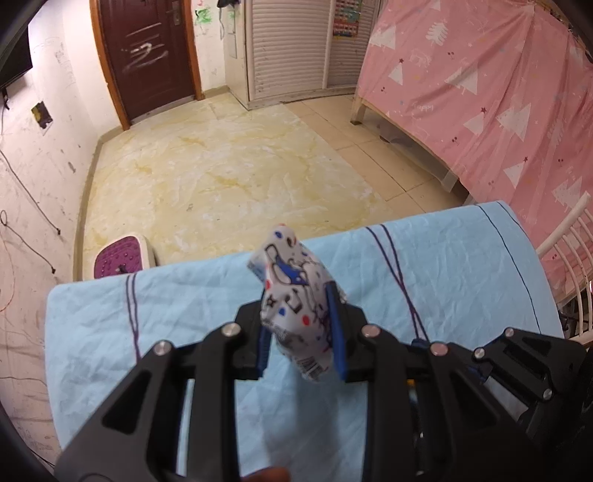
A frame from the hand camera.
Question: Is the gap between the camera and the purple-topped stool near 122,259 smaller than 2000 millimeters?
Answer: yes

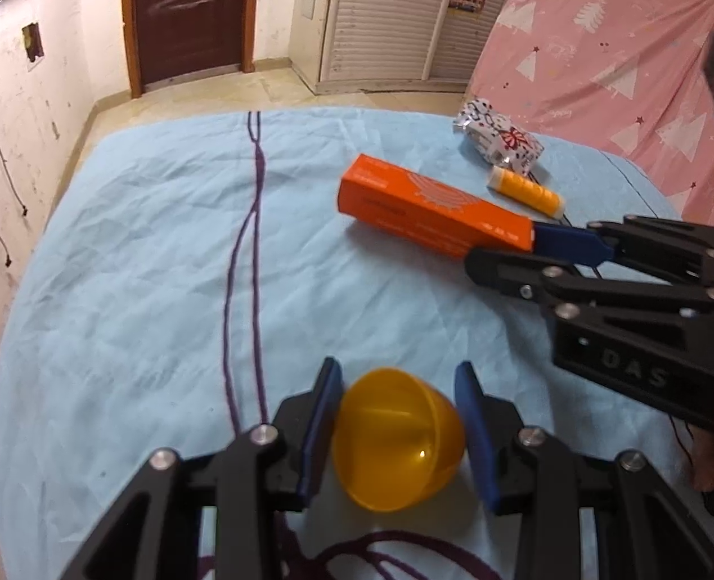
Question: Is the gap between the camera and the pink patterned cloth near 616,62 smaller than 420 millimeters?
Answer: no

